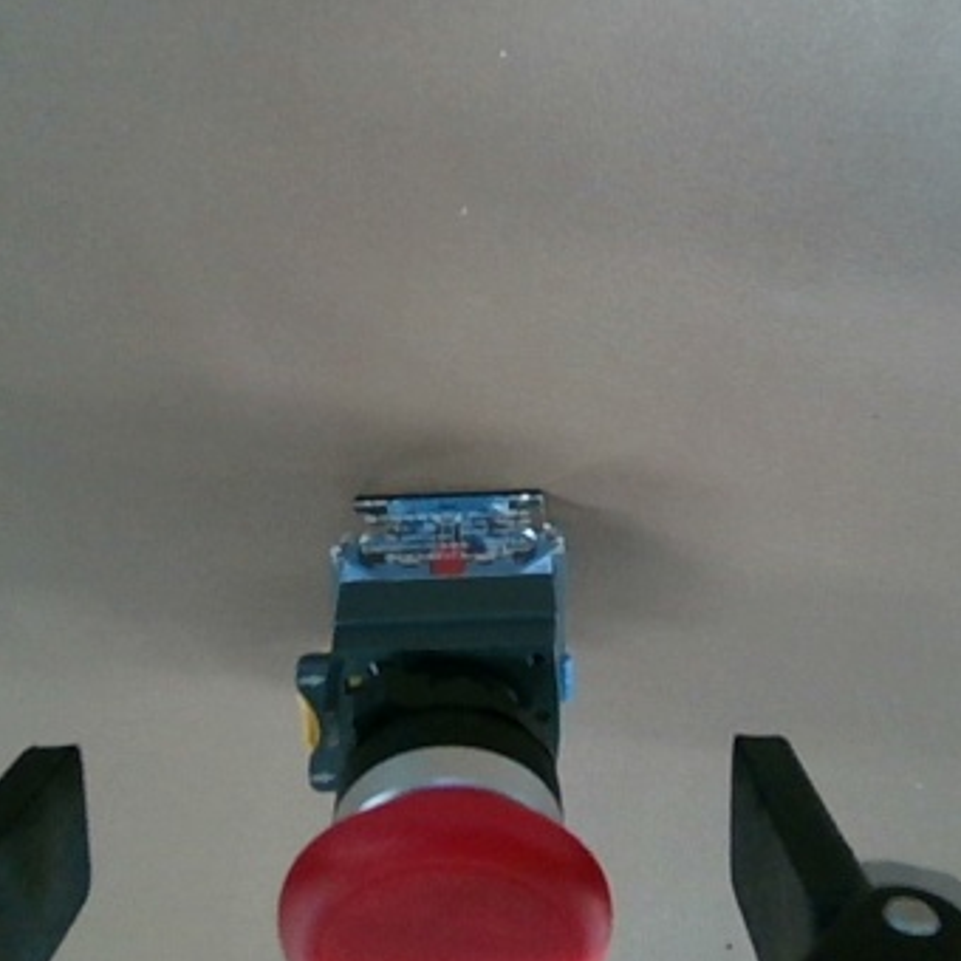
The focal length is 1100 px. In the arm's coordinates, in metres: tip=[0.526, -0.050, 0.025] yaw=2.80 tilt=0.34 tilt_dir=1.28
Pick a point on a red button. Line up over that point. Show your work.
Red button: at (445, 900)
Where the gripper would land: (421, 611)
Error right in the picture ≈ 0.005 m
Error up in the picture ≈ 0.018 m (measured parallel to the ground, though from here the point appears below the landing spot)
Picture right, in the arm's axes = (cos(yaw), sin(yaw)) = (cos(2.80), sin(2.80)) = (-0.942, 0.335)
Picture up, in the arm's axes = (-sin(yaw), cos(yaw)) = (-0.335, -0.942)
Move = error right × picture right + error up × picture up = 0.005 × (-0.942, 0.335) + 0.018 × (-0.335, -0.942) = (-0.011, -0.015) m
New position = tip + move = (0.526, -0.050) + (-0.011, -0.015) = (0.515, -0.065) m
Length of the move = √((-0.011)² + (-0.015)²) = 0.019 m
Already lined up (within 0.02 m)? 0.019 < 0.02, so yes
